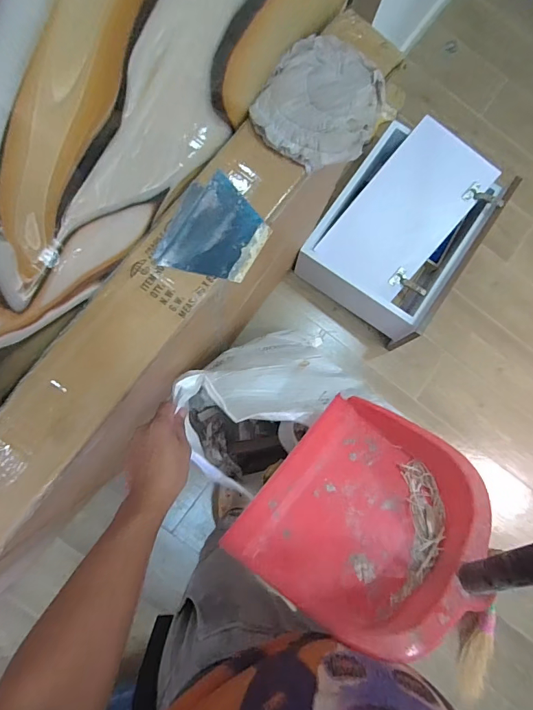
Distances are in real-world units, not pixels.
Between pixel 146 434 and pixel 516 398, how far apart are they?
1408 millimetres

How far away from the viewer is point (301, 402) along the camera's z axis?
75.5 cm

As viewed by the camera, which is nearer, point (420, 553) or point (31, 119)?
point (31, 119)

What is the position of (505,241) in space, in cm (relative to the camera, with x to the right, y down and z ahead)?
(89.1, -42.3, 154.7)

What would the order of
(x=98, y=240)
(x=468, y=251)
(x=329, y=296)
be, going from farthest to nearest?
(x=329, y=296) > (x=468, y=251) > (x=98, y=240)

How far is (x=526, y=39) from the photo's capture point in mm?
1717

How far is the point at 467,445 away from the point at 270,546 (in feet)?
3.710

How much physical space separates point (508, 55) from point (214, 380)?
1959 millimetres

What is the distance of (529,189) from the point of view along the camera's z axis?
161.3cm

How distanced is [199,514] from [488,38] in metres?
2.144

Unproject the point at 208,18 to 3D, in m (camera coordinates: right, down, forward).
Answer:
(-0.048, -0.281, 0.346)

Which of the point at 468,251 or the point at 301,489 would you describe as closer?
the point at 301,489

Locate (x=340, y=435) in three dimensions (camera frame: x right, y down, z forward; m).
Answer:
(0.106, 0.115, 0.594)

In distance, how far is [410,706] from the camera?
1.049ft

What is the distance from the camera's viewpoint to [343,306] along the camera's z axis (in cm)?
144.8

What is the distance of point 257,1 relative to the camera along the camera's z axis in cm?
39.0

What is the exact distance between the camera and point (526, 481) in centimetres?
143.0

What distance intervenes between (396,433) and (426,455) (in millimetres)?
48

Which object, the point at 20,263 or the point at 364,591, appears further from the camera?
the point at 364,591

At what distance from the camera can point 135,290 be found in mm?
502

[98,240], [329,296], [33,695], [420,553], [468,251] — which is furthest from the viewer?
[329,296]

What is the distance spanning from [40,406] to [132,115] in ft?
1.087

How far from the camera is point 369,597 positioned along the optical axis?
477 mm
